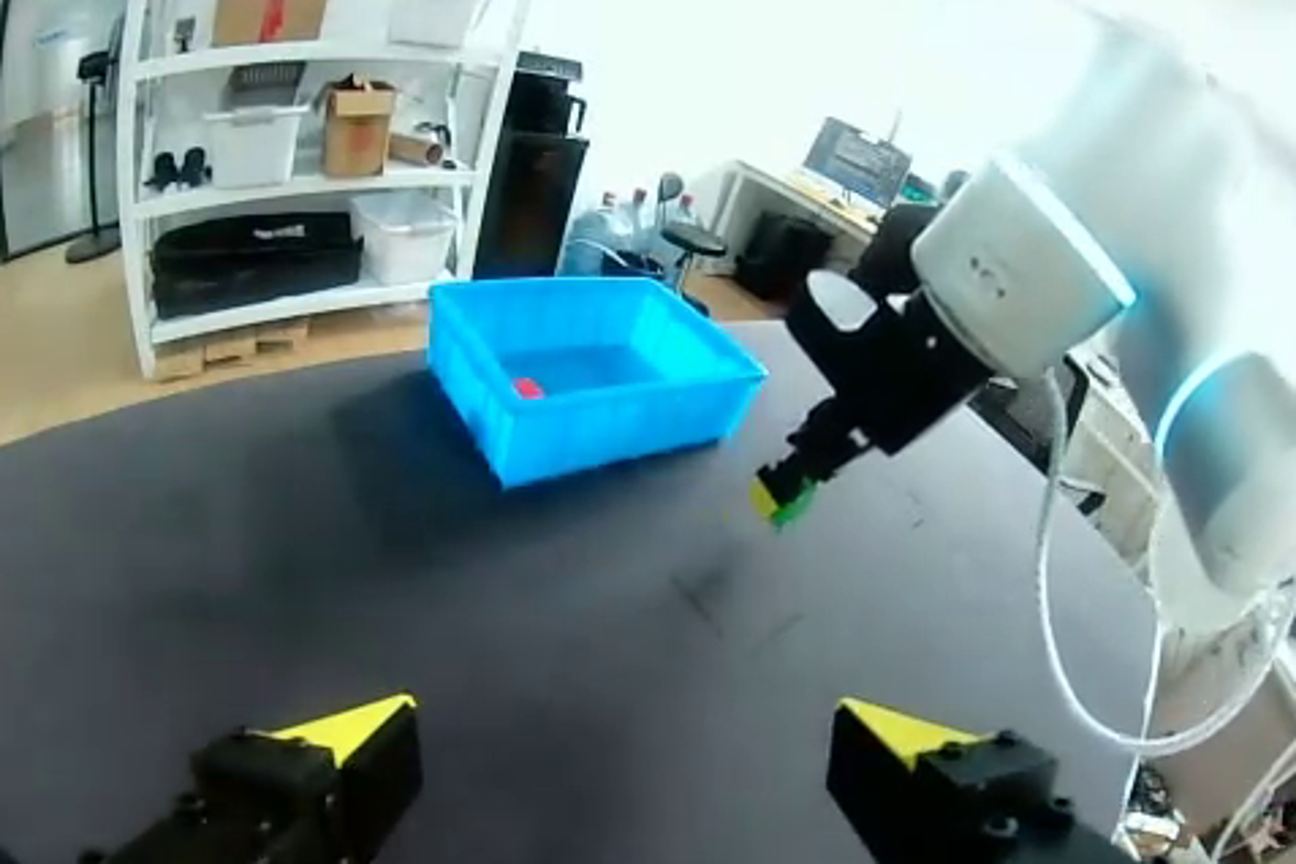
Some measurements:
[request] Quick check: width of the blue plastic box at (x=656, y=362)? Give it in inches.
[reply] about 9.9 inches
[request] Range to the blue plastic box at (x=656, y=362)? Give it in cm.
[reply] about 53.7 centimeters
